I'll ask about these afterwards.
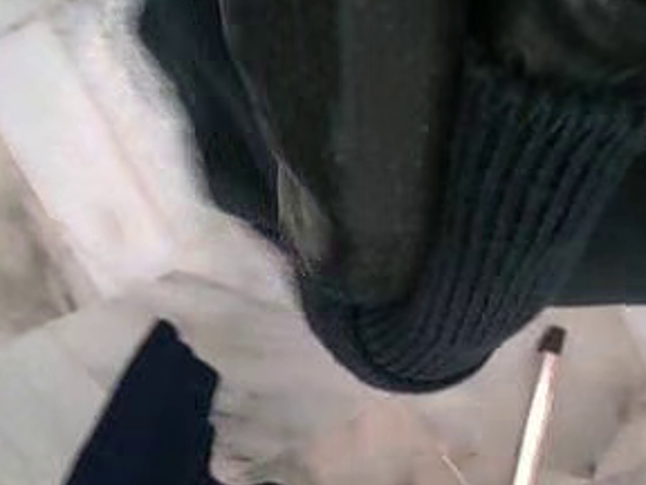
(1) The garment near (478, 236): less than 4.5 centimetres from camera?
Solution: No.
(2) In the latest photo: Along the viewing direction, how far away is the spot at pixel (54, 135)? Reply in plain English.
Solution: 102.5 centimetres from the camera.
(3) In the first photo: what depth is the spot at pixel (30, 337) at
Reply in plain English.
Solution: Somewhere near 99.3 centimetres.
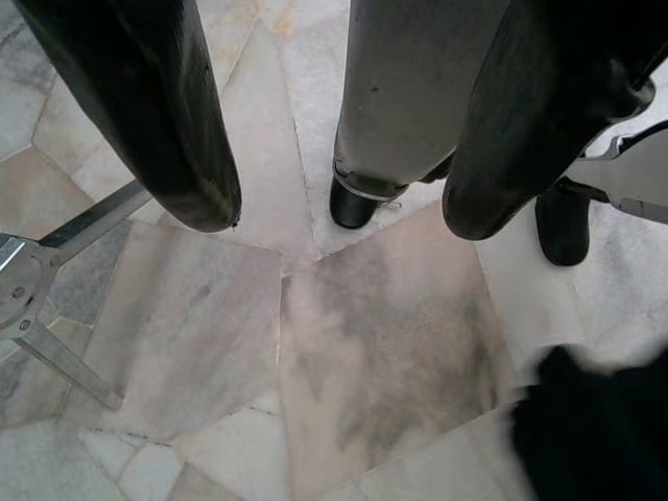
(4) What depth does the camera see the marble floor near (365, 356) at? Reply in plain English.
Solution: The camera is 60.5 centimetres from the marble floor near (365, 356).
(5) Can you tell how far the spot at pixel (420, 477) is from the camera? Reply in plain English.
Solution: It's 60.9 centimetres away.
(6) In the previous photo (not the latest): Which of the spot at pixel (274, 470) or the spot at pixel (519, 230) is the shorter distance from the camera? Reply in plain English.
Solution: The spot at pixel (519, 230), by the look of it.
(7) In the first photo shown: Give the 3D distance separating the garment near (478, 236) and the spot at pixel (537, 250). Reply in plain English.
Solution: About 0.5 centimetres, straight-line.
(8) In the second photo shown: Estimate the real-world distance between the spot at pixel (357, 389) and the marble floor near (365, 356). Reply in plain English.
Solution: 5.0 centimetres
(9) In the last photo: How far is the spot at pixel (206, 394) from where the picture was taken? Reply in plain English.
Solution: 60.2 centimetres.
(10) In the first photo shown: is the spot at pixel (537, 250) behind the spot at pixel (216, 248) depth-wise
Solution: No.
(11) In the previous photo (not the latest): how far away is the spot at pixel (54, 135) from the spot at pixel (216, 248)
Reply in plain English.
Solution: 21.1 centimetres or so.
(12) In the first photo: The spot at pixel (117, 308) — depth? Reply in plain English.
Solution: About 101.8 centimetres.
